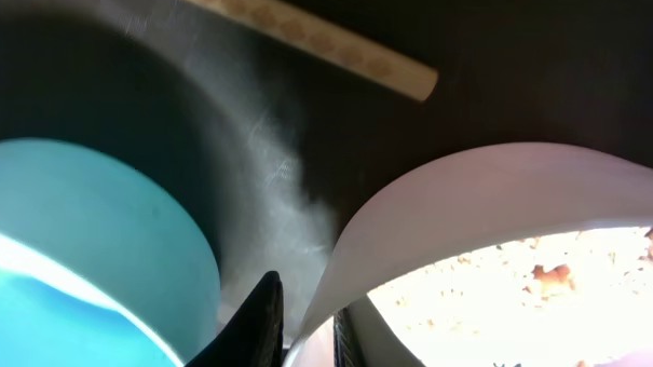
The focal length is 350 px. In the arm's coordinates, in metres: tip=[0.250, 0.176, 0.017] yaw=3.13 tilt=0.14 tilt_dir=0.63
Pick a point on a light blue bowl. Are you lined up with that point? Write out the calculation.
Light blue bowl: at (90, 264)
Spot straight below the gripper: (313, 238)
Error right in the picture ~ -0.042 m
Error up in the picture ~ 0.025 m, ignoring height (the point only appears below the landing spot because of the viewpoint)
Picture right, in the arm's axes = (cos(yaw), sin(yaw)) = (cos(3.13), sin(3.13)) = (-1.000, 0.012)
Picture up, in the arm's axes = (-sin(yaw), cos(yaw)) = (-0.012, -1.000)
Move = error right * picture right + error up * picture up = -0.042 * (-1.000, 0.012) + 0.025 * (-0.012, -1.000) = (0.042, -0.026) m
Target = tip + move = (0.250, 0.176) + (0.042, -0.026) = (0.292, 0.150) m
Distance to move = sqrt(0.042**2 + (-0.026)**2) = 0.049 m
Lined up (within 0.02 m)? 0.049 >= 0.02, so no
